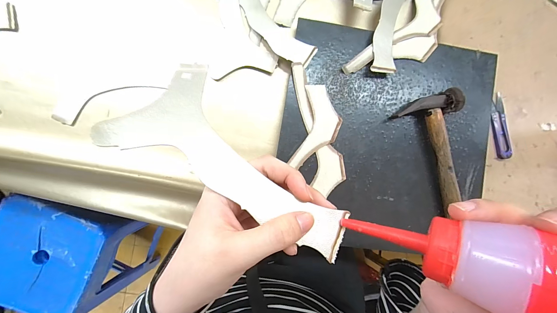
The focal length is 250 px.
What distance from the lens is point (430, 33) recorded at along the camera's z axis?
349 mm

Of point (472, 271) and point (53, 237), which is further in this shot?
point (53, 237)

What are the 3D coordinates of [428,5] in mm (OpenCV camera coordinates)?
(221, -224, 363)

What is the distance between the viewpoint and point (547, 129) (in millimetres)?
385

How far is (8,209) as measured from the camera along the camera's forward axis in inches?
21.68

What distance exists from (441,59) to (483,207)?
302 mm

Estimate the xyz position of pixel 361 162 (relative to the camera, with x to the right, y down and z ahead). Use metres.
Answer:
(0.115, 0.009, 0.339)

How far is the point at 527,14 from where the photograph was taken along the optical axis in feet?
1.276

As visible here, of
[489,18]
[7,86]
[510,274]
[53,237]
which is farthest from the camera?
[53,237]

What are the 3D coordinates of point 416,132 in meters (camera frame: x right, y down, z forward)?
(0.195, -0.034, 0.347)

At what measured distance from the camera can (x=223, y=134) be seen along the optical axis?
34.8cm

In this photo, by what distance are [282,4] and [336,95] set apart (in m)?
0.156

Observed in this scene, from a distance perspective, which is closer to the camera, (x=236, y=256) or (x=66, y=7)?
(x=236, y=256)

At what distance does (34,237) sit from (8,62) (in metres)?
0.450

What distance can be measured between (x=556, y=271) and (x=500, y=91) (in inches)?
15.65

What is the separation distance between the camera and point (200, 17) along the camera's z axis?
34.8 cm

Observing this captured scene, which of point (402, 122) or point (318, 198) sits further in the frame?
point (402, 122)

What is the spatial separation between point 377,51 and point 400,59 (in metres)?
0.046

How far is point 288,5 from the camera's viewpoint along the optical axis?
0.354 m

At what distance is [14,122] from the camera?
323 millimetres

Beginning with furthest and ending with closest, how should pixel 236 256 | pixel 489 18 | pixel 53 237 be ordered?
pixel 53 237 > pixel 489 18 > pixel 236 256

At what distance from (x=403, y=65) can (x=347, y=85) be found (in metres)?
0.088

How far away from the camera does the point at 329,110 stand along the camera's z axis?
0.334 metres
